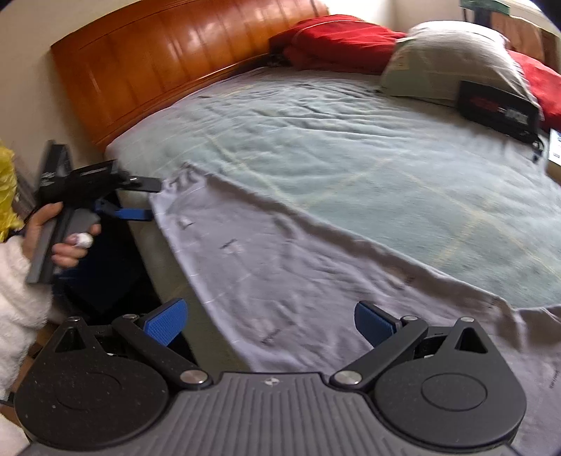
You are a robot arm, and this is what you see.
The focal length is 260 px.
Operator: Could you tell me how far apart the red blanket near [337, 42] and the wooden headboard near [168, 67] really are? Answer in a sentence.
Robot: The distance separating the red blanket near [337, 42] and the wooden headboard near [168, 67] is roughly 0.702 meters.
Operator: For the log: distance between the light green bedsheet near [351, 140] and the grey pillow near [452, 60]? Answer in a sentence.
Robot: The light green bedsheet near [351, 140] and the grey pillow near [452, 60] are 0.408 meters apart.
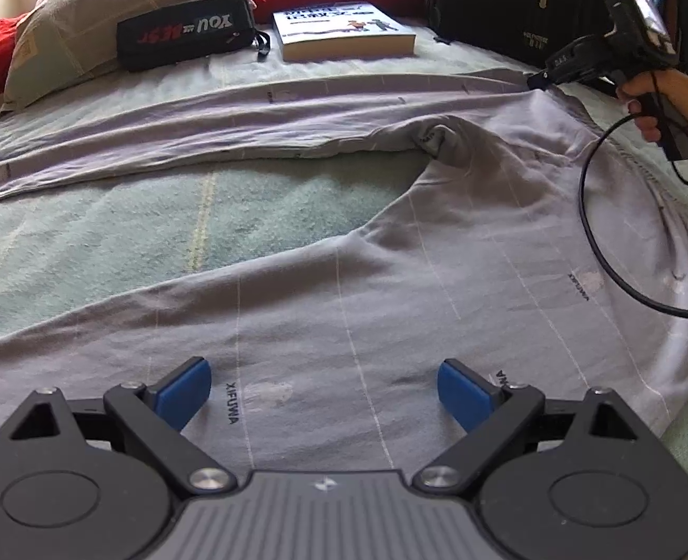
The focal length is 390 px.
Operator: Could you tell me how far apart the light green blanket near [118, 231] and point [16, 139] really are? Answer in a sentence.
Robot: The distance separating the light green blanket near [118, 231] and point [16, 139] is roughly 0.320 meters.
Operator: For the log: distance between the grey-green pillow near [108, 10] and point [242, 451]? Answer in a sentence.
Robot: The grey-green pillow near [108, 10] and point [242, 451] are 0.658 meters apart.
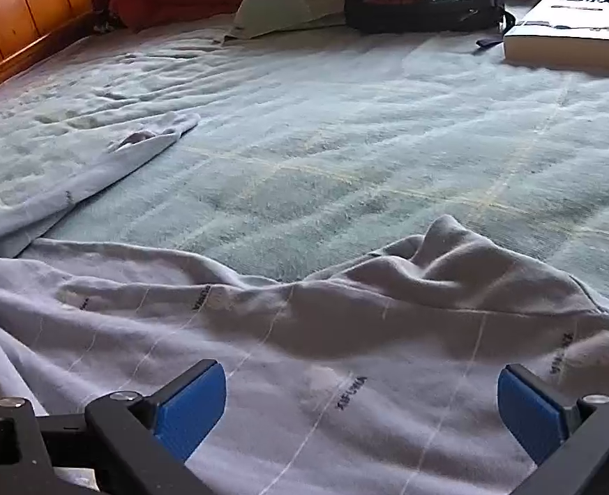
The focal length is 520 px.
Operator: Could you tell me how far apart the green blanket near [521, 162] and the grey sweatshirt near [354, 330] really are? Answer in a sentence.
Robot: The distance separating the green blanket near [521, 162] and the grey sweatshirt near [354, 330] is roughly 0.169 meters.
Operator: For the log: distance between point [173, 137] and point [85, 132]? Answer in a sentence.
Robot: Point [173, 137] and point [85, 132] are 0.185 meters apart.
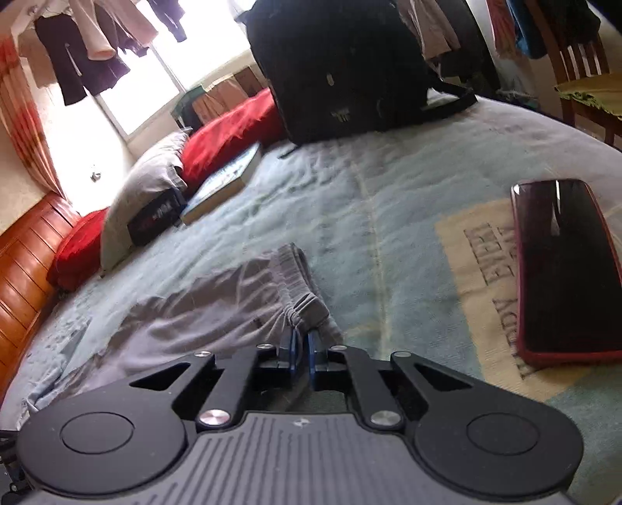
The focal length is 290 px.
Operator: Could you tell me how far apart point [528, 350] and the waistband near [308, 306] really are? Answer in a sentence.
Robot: The distance separating point [528, 350] and the waistband near [308, 306] is roughly 0.125 meters.
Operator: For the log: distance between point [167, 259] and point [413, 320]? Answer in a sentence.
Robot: Point [167, 259] and point [413, 320] are 0.468 meters apart.
